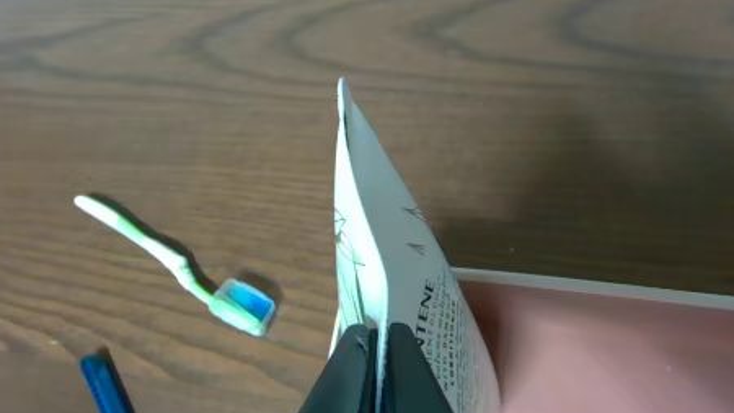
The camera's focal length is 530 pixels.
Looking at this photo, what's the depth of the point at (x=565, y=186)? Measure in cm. 29.7 centimetres, roughly.
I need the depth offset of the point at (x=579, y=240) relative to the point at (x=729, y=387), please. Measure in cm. Around 4.4 centimetres deeper.
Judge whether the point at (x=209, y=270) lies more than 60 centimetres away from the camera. No
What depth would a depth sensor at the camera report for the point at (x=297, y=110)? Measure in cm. Estimated at 37.1 centimetres.
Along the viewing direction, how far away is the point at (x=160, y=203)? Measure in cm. 37.4 centimetres or so.
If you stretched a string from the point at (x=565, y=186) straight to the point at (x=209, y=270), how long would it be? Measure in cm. It comes to 22.3 centimetres.
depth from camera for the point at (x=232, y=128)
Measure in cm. Its depth is about 38.1 centimetres.
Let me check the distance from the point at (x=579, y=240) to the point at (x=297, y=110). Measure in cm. Best guess: 20.4 centimetres.
